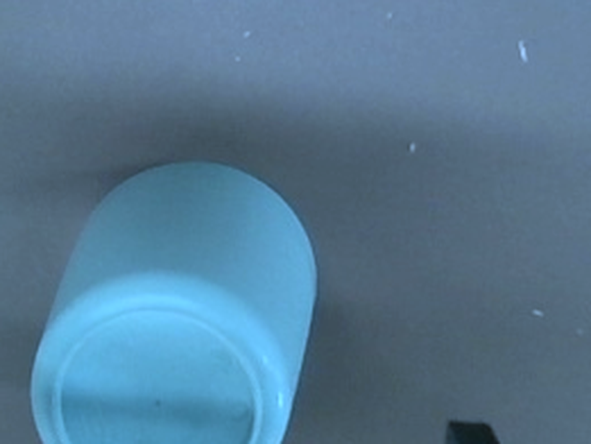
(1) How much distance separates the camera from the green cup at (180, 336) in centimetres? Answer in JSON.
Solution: {"value_cm": 18.5}
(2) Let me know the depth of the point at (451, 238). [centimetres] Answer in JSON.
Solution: {"value_cm": 26.6}
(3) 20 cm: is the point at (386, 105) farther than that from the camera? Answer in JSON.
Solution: {"value": true}
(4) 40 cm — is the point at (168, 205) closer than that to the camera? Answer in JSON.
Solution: {"value": true}
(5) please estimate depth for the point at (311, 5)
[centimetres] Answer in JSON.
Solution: {"value_cm": 24.7}
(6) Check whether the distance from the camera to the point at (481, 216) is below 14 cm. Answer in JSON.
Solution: {"value": false}
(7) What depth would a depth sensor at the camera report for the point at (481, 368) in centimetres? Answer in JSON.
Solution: {"value_cm": 27.6}
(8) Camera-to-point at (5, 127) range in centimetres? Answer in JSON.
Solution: {"value_cm": 25.4}
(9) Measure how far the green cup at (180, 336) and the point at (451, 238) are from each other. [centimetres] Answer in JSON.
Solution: {"value_cm": 10.9}
